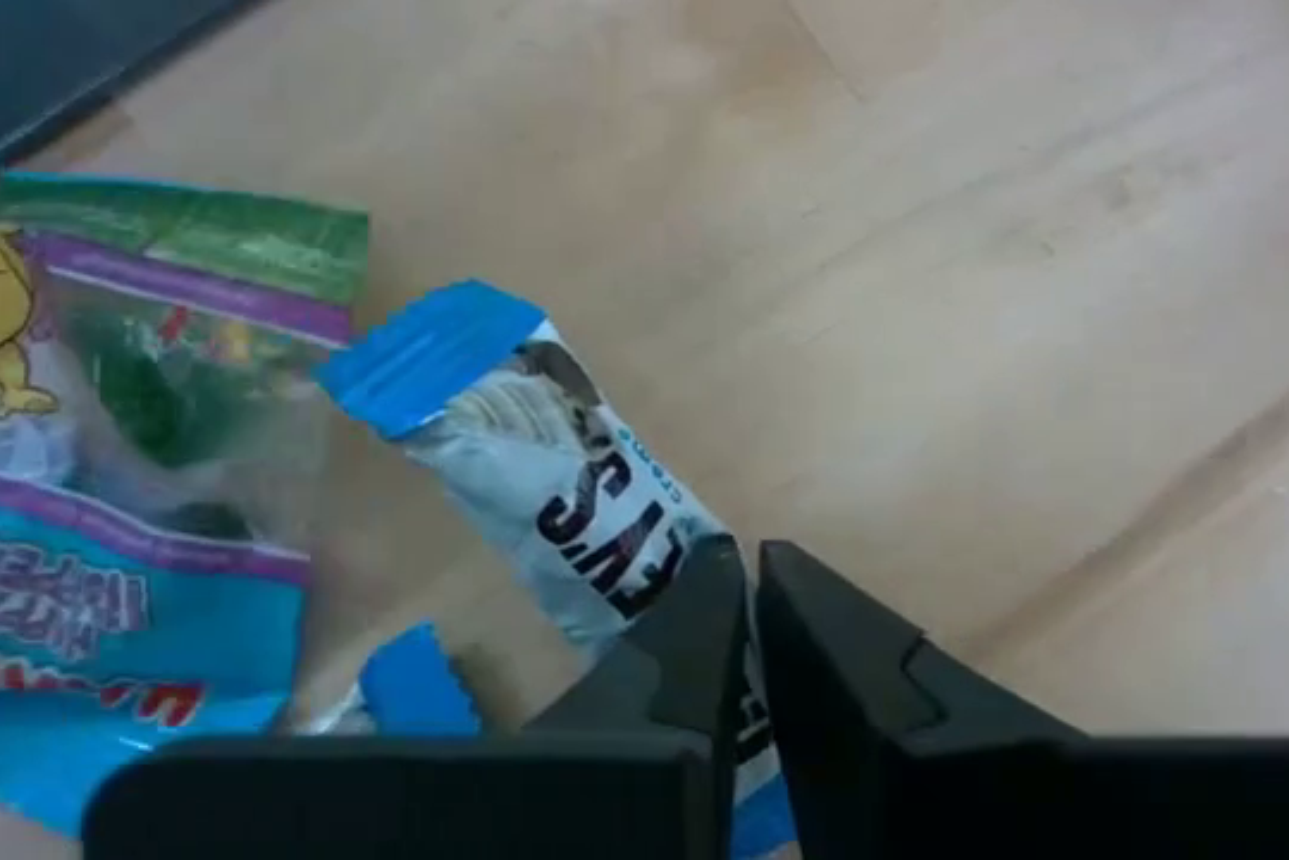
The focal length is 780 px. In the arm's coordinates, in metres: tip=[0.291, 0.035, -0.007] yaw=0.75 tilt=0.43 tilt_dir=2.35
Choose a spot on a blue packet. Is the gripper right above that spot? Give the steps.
Blue packet: pixel (77, 627)
Where the gripper would land: (749, 570)
Offset right in the picture: about -0.093 m
Offset up in the picture: about -0.008 m
Picture right, in the arm's axes = (cos(yaw), sin(yaw)) = (cos(0.75), sin(0.75)) = (0.732, 0.682)
Picture up, in the arm's axes = (-sin(yaw), cos(yaw)) = (-0.682, 0.732)
Move = offset right * picture right + offset up * picture up = -0.093 * (0.732, 0.682) + (-0.008) * (-0.682, 0.732) = (-0.063, -0.069) m
Goal = tip + move = (0.291, 0.035) + (-0.063, -0.069) = (0.228, -0.034) m
Distance to move = sqrt((-0.063)^2 + (-0.069)^2) = 0.093 m
Lined up (within 0.02 m)? 0.093 >= 0.02, so no
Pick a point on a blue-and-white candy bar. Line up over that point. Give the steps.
Blue-and-white candy bar: pixel (533, 469)
Where the gripper would land: (749, 570)
Offset right in the picture: about -0.026 m
Offset up in the picture: about 0.013 m
Picture right, in the arm's axes = (cos(yaw), sin(yaw)) = (cos(0.75), sin(0.75)) = (0.732, 0.682)
Picture up, in the arm's axes = (-sin(yaw), cos(yaw)) = (-0.682, 0.732)
Move = offset right * picture right + offset up * picture up = -0.026 * (0.732, 0.682) + 0.013 * (-0.682, 0.732) = (-0.028, -0.008) m
Goal = tip + move = (0.291, 0.035) + (-0.028, -0.008) = (0.263, 0.027) m
Distance to move = sqrt((-0.028)^2 + (-0.008)^2) = 0.029 m
Already lined up (within 0.02 m)? 0.029 >= 0.02, so no
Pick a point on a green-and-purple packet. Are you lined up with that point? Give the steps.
Green-and-purple packet: pixel (151, 335)
Where the gripper would land: (749, 570)
Offset right in the picture: about -0.085 m
Offset up in the picture: about 0.032 m
Picture right, in the arm's axes = (cos(yaw), sin(yaw)) = (cos(0.75), sin(0.75)) = (0.732, 0.682)
Picture up, in the arm's axes = (-sin(yaw), cos(yaw)) = (-0.682, 0.732)
Move = offset right * picture right + offset up * picture up = -0.085 * (0.732, 0.682) + 0.032 * (-0.682, 0.732) = (-0.084, -0.035) m
Goal = tip + move = (0.291, 0.035) + (-0.084, -0.035) = (0.207, 0.000) m
Distance to move = sqrt((-0.084)^2 + (-0.035)^2) = 0.091 m
Lined up (within 0.02 m)? 0.091 >= 0.02, so no
